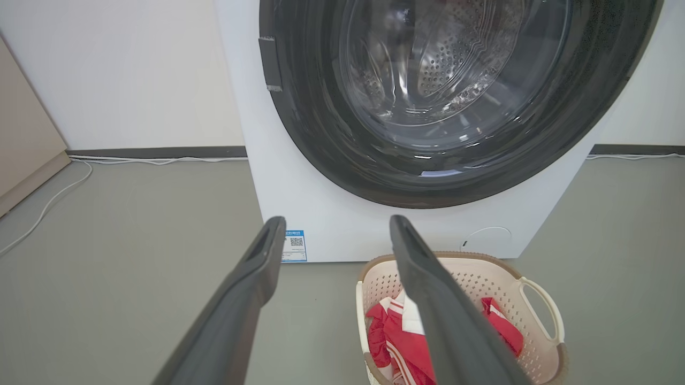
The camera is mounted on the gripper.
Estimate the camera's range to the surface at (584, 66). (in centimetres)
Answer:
35.0 cm.
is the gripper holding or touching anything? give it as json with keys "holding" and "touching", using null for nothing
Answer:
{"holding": null, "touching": null}
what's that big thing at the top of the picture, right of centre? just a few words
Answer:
a front-loading washing machine
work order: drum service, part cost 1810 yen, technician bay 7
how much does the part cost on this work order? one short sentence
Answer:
the part costs 1810 yen.
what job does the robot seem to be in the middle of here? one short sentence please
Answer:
it seems to be doing laundry, probably moving clothes between a basket and a washing machine.
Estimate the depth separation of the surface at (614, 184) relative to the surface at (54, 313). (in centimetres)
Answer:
49.5 cm.
